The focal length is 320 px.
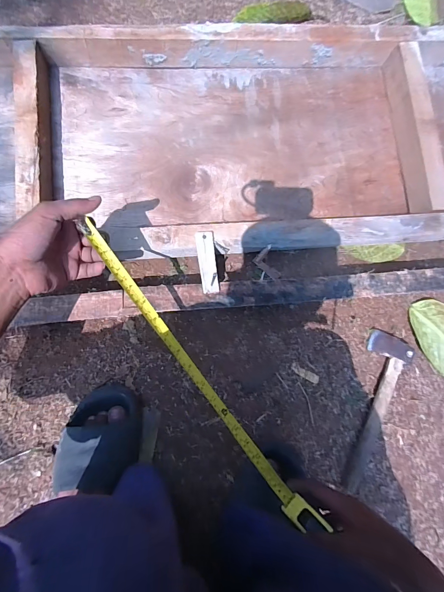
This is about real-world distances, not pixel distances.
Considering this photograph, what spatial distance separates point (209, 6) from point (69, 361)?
74.2cm

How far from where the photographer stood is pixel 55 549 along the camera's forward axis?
14.2cm

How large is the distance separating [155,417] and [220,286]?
0.237 metres

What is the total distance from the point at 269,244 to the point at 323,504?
0.368 m

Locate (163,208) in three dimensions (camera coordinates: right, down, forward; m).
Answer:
(-0.103, -0.152, 0.534)

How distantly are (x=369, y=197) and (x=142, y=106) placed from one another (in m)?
0.452

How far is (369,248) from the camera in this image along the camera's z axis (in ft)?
2.010

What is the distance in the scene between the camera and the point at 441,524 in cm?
58.9

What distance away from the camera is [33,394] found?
0.484m

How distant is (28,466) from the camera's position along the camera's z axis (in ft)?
1.565

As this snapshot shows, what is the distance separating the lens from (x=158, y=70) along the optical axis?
56.9 cm

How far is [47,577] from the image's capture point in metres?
0.129

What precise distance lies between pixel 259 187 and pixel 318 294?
0.721 ft

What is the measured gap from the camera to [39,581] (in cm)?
12.7

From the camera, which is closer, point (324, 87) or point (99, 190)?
point (99, 190)

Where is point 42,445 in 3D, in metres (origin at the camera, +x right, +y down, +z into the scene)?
(-0.283, 0.232, 0.484)

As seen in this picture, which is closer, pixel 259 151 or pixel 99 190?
pixel 99 190

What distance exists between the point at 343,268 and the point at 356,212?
0.104 metres

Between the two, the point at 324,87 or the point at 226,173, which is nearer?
the point at 226,173

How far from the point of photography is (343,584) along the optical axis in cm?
32.0

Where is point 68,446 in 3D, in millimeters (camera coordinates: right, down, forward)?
(-224, 215, 449)
